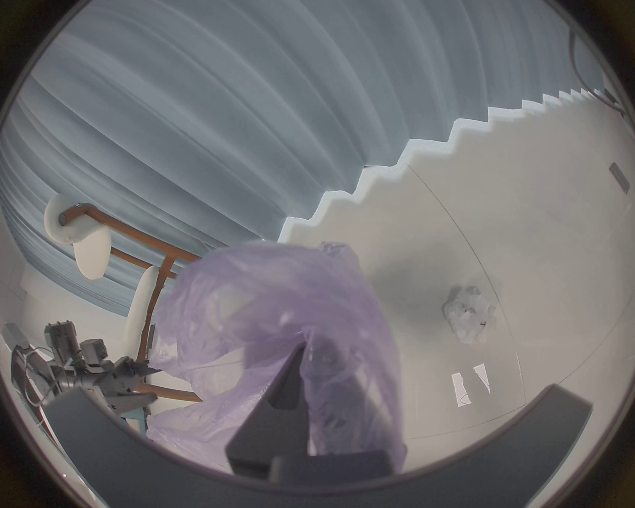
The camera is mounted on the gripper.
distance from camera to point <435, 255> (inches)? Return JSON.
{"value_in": 14.4}

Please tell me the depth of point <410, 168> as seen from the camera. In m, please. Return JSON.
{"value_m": 0.504}

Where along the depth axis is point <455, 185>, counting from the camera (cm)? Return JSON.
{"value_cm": 38.6}

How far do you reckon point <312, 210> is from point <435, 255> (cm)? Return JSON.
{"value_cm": 46.1}

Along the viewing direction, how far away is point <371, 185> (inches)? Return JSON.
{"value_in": 22.9}

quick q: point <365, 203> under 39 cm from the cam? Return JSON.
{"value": false}

